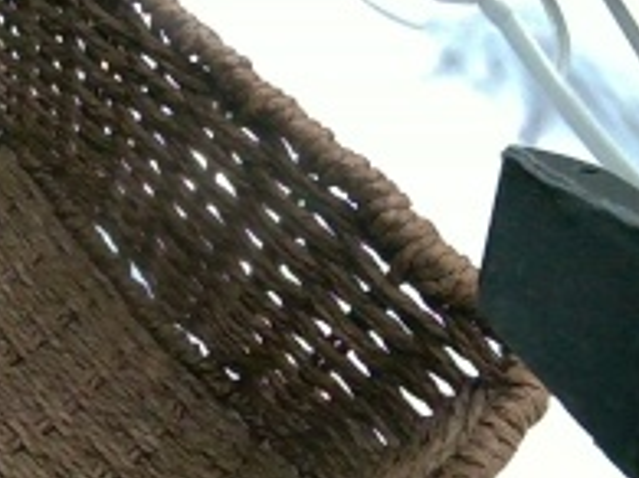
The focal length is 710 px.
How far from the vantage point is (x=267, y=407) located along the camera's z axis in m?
0.24

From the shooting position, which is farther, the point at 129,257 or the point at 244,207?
the point at 129,257

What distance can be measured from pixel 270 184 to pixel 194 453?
0.334ft

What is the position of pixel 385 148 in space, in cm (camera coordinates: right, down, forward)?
(3.0, -4.4, 35.9)

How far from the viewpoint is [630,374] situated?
88 mm

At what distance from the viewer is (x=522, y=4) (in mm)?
487

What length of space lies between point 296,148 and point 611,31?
0.41 m

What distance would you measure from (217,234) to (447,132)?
206 millimetres

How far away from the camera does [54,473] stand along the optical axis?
20.9cm

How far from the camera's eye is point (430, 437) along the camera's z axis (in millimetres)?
172

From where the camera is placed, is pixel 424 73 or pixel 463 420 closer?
pixel 463 420

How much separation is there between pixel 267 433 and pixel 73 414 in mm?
66

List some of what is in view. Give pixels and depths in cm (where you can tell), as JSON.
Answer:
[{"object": "hanger", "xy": [565, 93]}, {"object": "basket wall", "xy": [270, 273], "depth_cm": 20.0}]

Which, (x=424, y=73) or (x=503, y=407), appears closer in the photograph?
(x=503, y=407)

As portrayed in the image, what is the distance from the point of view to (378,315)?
182mm

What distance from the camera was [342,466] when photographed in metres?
0.22

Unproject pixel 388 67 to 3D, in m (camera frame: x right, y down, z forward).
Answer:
(0.035, -0.093, 0.398)

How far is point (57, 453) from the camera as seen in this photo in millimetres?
213
